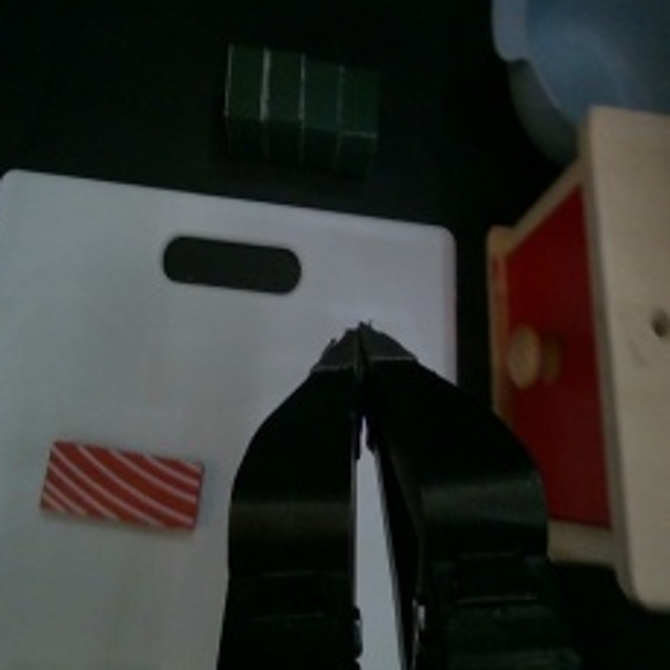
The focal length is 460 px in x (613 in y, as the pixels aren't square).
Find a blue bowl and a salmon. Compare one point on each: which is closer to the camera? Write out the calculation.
Blue bowl: at (607, 24), depth ~ 28.5 cm
Salmon: at (127, 487), depth ~ 21.8 cm
Compare the depths: 21.8 < 28.5
Closer: salmon
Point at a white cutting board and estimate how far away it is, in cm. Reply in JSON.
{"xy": [138, 305], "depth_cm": 24.8}
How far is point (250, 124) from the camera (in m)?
0.244
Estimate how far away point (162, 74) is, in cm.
28.2
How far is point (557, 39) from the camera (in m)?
0.290
